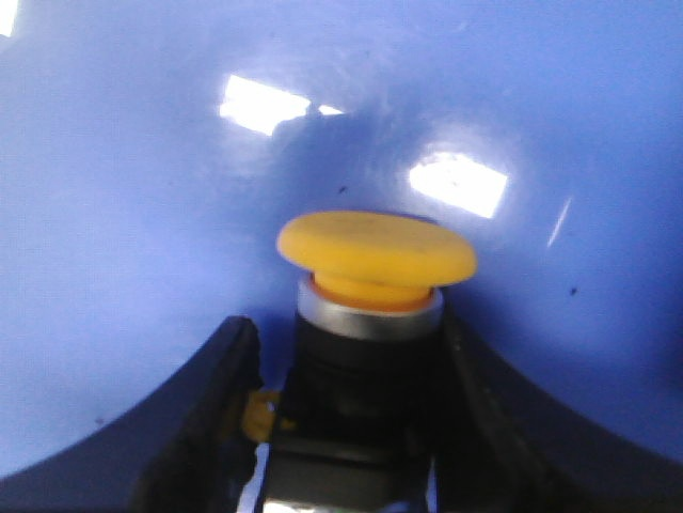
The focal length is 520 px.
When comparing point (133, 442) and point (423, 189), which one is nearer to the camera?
point (133, 442)

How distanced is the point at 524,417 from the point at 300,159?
68mm

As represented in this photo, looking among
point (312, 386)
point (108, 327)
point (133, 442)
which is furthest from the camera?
point (108, 327)

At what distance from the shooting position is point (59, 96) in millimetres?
115

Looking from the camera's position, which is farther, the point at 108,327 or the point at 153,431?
the point at 108,327

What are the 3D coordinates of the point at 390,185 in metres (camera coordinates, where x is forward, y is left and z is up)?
(0.116, -0.011, 0.011)

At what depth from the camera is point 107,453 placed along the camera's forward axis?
7.0 cm

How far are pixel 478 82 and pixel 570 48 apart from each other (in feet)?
0.065

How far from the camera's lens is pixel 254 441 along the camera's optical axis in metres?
0.114

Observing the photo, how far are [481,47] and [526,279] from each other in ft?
0.169

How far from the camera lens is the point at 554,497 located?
0.064m

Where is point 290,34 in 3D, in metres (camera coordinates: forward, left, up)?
(0.112, 0.011, 0.042)

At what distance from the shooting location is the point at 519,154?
0.114 metres

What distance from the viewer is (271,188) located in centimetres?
11.7

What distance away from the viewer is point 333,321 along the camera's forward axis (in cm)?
10.0

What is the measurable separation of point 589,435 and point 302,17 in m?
0.093

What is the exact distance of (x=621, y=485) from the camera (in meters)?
0.061

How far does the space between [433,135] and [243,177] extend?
0.043m

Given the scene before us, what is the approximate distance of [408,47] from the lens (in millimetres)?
111

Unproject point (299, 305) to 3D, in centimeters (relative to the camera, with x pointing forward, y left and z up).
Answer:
(10.8, 0.9, -1.5)

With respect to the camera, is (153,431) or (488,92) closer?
(153,431)

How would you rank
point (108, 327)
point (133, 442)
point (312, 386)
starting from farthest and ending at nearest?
point (108, 327) > point (312, 386) > point (133, 442)
